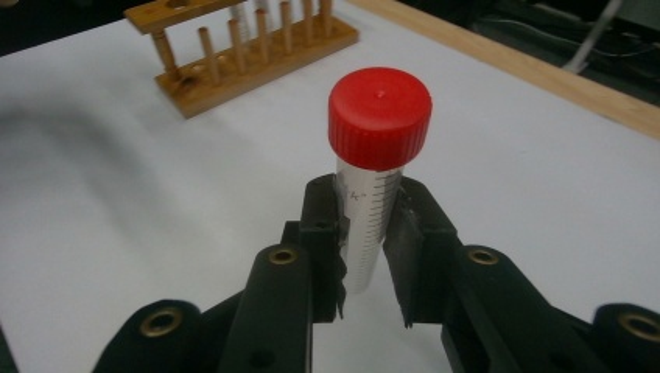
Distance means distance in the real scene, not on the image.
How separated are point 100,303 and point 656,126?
55.2 centimetres

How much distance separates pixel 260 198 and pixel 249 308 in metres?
0.227

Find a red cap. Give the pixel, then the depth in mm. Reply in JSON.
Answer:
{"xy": [379, 117], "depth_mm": 58}

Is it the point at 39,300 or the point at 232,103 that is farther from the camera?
the point at 232,103

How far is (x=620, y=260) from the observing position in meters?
0.250

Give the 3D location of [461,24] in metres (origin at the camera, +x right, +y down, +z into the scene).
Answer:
(0.630, -0.774, 1.604)

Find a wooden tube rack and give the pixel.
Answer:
(249, 47)

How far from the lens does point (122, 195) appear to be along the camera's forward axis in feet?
0.914

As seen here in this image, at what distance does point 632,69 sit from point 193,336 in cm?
204.3

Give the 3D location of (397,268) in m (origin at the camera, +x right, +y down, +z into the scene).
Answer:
(0.018, 0.021, 0.088)

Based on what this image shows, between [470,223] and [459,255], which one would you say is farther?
[470,223]

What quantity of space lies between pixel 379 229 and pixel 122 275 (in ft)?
0.725

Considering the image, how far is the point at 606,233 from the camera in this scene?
26.4cm

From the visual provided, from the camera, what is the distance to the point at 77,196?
0.277 m

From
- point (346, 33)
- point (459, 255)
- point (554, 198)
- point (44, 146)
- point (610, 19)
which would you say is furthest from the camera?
point (610, 19)

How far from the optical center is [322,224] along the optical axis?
0.079m

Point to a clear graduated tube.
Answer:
[363,233]

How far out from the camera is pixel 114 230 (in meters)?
0.257

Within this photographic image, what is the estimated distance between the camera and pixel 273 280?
0.065 meters

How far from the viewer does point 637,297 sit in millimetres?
233
